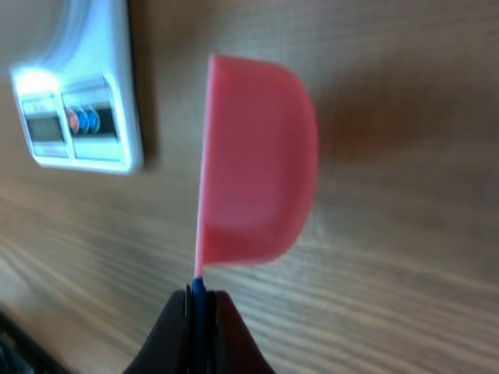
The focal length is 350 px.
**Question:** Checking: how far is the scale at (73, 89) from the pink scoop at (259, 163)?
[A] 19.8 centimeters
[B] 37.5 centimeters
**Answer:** A

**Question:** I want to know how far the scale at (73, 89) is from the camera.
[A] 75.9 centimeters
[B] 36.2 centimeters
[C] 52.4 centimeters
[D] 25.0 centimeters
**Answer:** D

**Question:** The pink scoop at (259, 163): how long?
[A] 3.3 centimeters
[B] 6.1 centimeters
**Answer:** B

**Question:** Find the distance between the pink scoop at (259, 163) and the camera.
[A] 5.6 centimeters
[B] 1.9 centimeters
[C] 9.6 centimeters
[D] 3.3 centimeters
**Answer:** C

